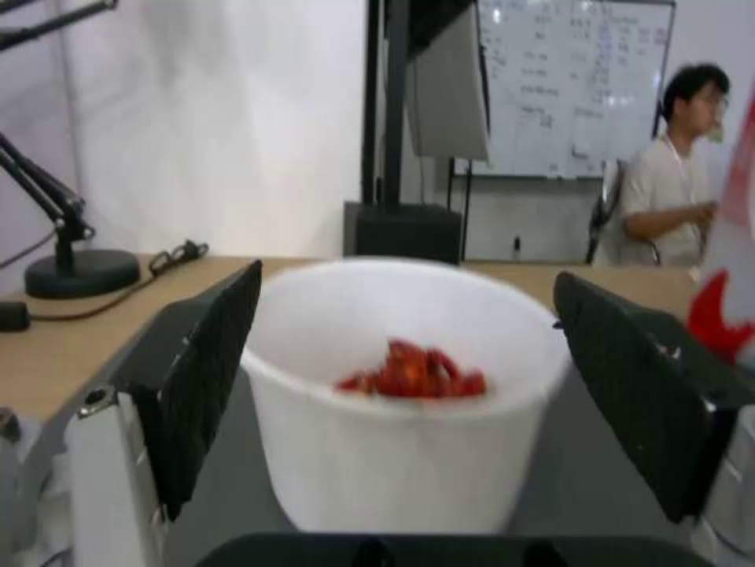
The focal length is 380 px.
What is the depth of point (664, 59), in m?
2.895
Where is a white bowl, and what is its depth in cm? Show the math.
Location: (358, 463)
Edge pixels: (253, 393), (547, 400)
Apparent span = √((547 - 253)² + (400 - 393)²) = 294 px
Real span ≈ 16.8 cm
Depth = focal length × real span / apparent span = 380 × 16.8 / 294 = 21.7 cm
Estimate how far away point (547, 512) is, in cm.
26.9
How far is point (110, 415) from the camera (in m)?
0.071
